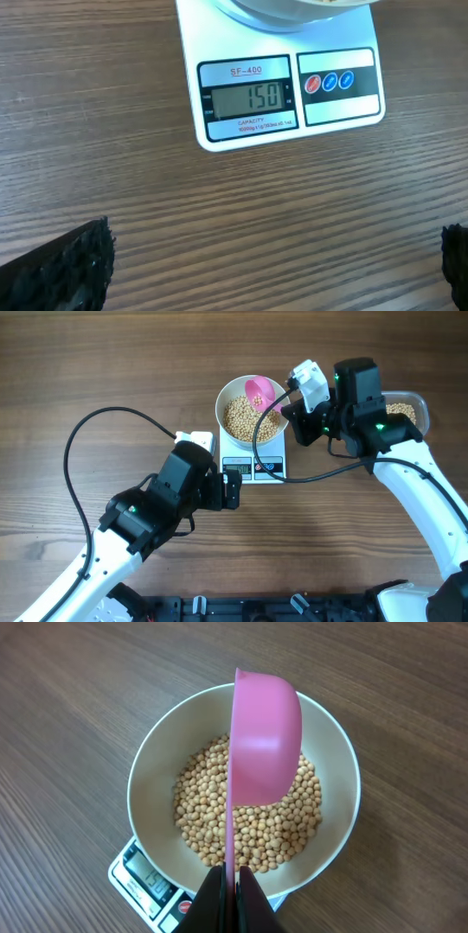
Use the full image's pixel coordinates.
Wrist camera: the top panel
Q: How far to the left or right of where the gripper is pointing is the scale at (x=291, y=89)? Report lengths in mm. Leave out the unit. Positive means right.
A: 4
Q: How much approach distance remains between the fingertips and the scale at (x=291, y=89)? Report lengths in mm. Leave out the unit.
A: 176
